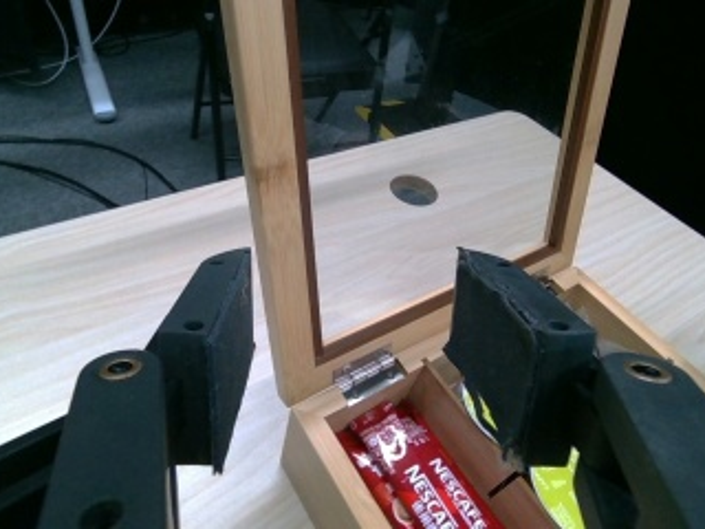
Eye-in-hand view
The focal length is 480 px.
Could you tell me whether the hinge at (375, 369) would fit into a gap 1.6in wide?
Yes
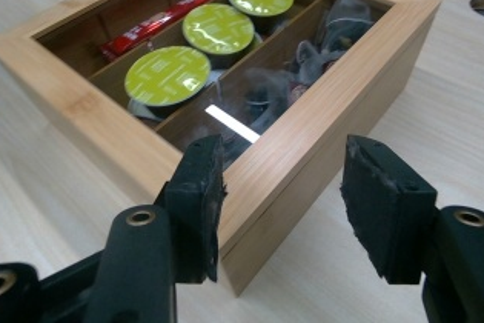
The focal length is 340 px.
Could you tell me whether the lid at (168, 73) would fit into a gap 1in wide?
No
